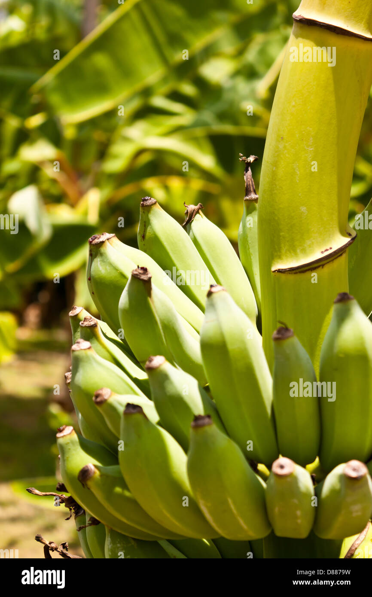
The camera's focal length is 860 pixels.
Input: What's the distance to the brown scar on stem at [316, 261] from the camera position?
Output: 53.0 centimeters.
Input: Estimate the distance that separates the brown scar on stem at [316, 261] and the banana at [237, 376].
Output: 8.6 centimeters.
Input: For the log: distance between the point at [196, 369] and the point at [297, 231]?
Output: 12.0 centimeters.
Input: If I'm looking through this camera, how far away is the banana at [237, 376]?
Output: 51.9 centimeters.
Input: what depth is the point at [196, 369] at
Output: 58.0 centimeters.
Input: Please estimate how far the point at [326, 35] lies from the point at [307, 320].
Output: 17.6 centimeters.
Input: Is the gap between the camera and the point at [326, 35] smaller than 30 centimeters?
Output: No.
